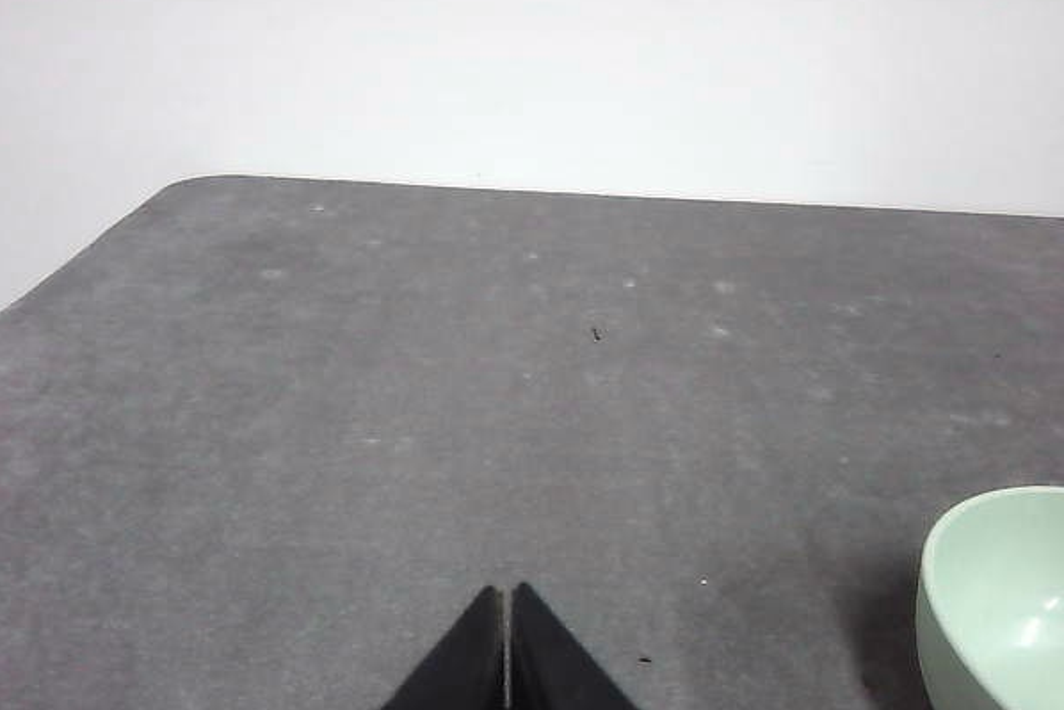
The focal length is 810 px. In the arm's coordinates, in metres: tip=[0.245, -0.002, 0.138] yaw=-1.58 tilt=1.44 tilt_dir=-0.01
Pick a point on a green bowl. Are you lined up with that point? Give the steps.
Green bowl: at (999, 639)
Going straight down, the gripper lands: below the image
Offset right in the image ~ 0.169 m
Offset up in the image ~ 0.114 m
Image right, in the arm's axes = (cos(yaw), sin(yaw)) = (cos(-1.58), sin(-1.58)) = (-0.009, -1.000)
Image up, in the arm's axes = (-sin(yaw), cos(yaw)) = (1.000, -0.009)
Move = offset right * image right + offset up * image up = 0.169 * (-0.009, -1.000) + 0.114 * (1.000, -0.009) = (0.112, -0.170) m
New position = tip + move = (0.245, -0.002) + (0.112, -0.170) = (0.357, -0.172) m
Length of the move = sqrt(0.112**2 + (-0.170)**2) = 0.204 m
Lined up (within 0.02 m)? 0.204 >= 0.02, so no
